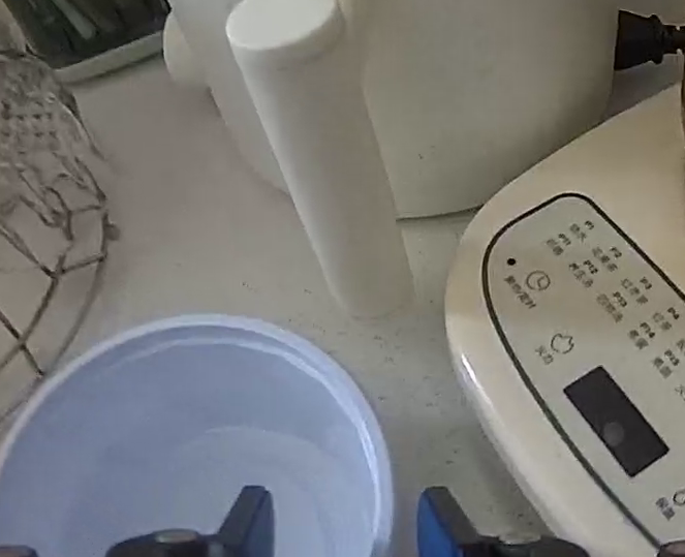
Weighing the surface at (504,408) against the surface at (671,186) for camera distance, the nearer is the surface at (504,408).
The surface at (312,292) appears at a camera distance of 27.3cm.
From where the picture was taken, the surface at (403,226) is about 28.1cm away.
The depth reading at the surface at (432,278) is 26.6cm.
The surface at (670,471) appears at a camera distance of 17.4cm.
